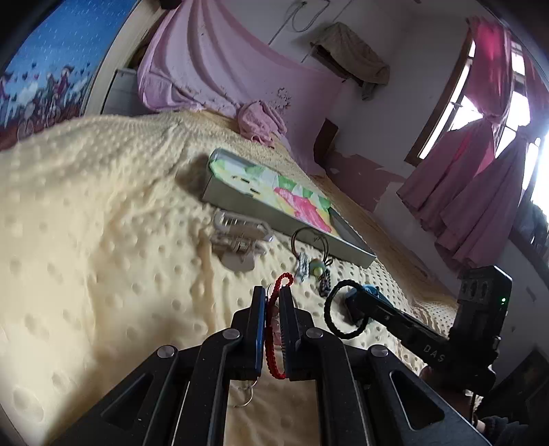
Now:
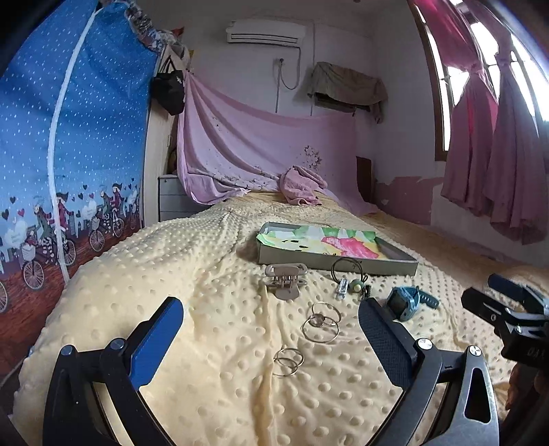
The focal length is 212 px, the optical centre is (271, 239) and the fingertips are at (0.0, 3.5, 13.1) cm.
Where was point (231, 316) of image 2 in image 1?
[156, 297]
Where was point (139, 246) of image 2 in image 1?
[46, 144]
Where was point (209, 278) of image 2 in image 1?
[129, 212]
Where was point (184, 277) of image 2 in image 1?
[90, 209]
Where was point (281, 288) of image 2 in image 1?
[232, 252]
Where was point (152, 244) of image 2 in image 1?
[64, 144]
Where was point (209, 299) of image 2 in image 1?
[122, 259]
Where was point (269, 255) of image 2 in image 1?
[219, 192]
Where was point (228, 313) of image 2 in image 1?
[151, 292]
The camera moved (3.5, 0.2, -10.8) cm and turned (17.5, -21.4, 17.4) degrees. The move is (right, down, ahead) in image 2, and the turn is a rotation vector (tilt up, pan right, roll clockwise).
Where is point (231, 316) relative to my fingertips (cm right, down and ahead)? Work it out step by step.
Same point in image 1: (156, 297)
Lens distortion: significant, but it mostly cancels in the depth
Without the rotation = (156, 297) rotated by (-17.5, 21.4, -17.4) degrees = (267, 387)
Disparity in y = 387 - 316 = 71 px
Pixels from centre = 387 - 239 = 148 px
Depth = (focal length × move down - pixels from centre × move ahead) / disparity = (212 × 0.2 - 148 × (-10.8)) / 71 = (42.4 - (-1598.4)) / 71 = 1640.8 / 71 = 23.1 cm
Right of the camera ≈ -4.6 cm
Down from the camera ≈ 8.9 cm
Offset = (right, down, depth) - fingertips = (-4.6, 8.9, 23.1) - (0.0, 3.5, 13.1) = (-4.6, 5.4, 10.0) cm
Between the fingers? no
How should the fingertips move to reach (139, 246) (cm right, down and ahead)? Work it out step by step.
Same point in image 1: (46, 144)
Lens distortion: too large to triangulate
Depth by eye ≈ 27.3 cm
Right of the camera ≈ -19.6 cm
Down from the camera ≈ 1.1 cm
Offset = (right, down, depth) - fingertips = (-19.6, 1.1, 27.3) - (0.0, 3.5, 13.1) = (-19.6, -2.4, 14.2) cm
Between the fingers? no
